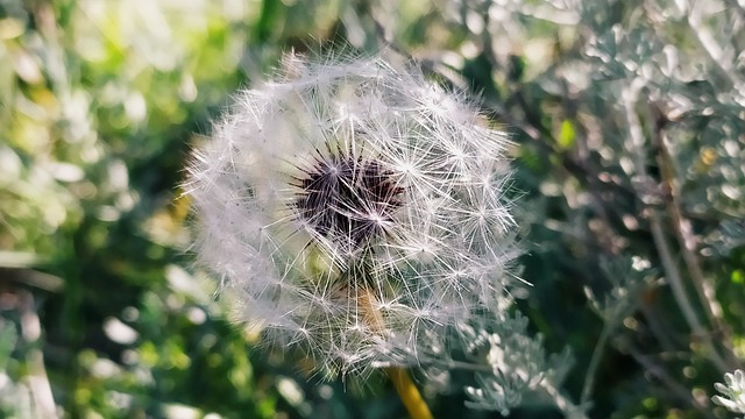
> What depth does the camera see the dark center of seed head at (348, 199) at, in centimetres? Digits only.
17.9
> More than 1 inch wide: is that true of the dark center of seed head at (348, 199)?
No
